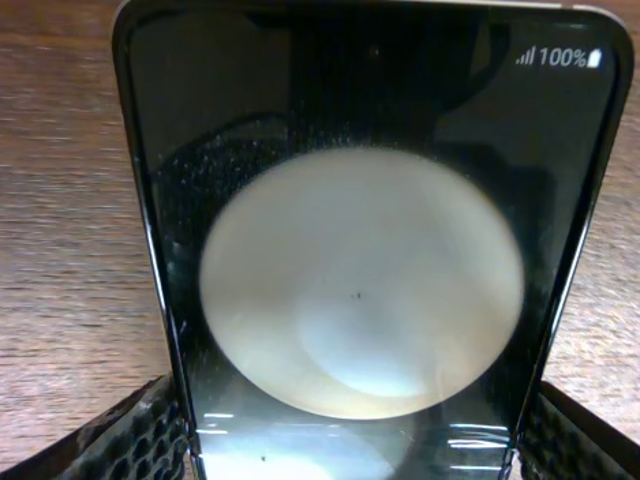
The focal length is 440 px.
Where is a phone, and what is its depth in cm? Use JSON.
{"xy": [332, 111], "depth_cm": 6.5}
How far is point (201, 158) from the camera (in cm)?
6.8
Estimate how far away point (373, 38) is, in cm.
6.1
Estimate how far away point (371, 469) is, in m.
0.095
